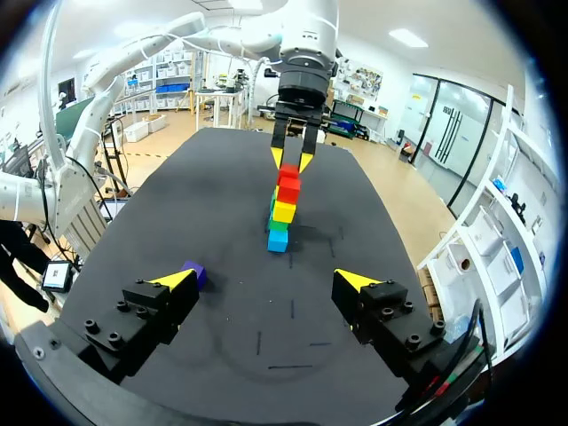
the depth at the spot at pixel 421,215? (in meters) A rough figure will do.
It's roughly 1.90 m from the lens.
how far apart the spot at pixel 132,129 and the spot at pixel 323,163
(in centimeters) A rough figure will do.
roughly 298 cm
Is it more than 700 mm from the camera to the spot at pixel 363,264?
No.
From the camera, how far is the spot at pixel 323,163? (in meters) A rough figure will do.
About 0.63 m from the camera.
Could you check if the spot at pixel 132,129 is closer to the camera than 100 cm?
No.
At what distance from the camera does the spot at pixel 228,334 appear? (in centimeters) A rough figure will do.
Approximately 20 cm.
